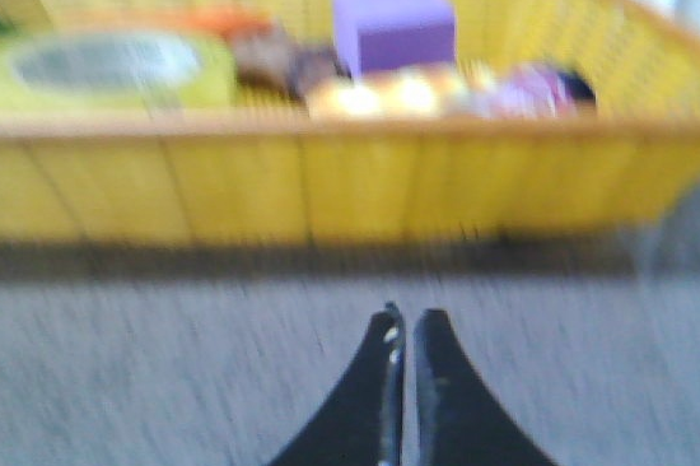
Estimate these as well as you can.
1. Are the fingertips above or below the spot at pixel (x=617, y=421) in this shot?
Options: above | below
above
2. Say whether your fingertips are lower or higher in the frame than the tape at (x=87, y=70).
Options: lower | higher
lower
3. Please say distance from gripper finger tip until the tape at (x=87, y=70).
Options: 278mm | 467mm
278mm
